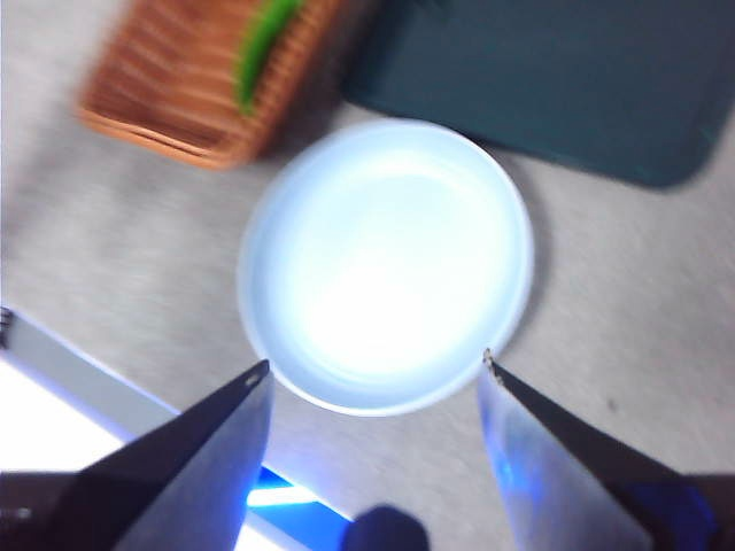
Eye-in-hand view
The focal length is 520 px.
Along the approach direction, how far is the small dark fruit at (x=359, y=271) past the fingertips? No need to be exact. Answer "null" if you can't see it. null
Point to the basket. Answer "null" if you can't see it. (x=196, y=91)
By how much should the gripper move forward to bring its tips level with the blue plate at (x=384, y=264)? No need to be exact. Answer "null" if you can't see it. 23 centimetres
Can you see the pepper? Answer yes or no. yes
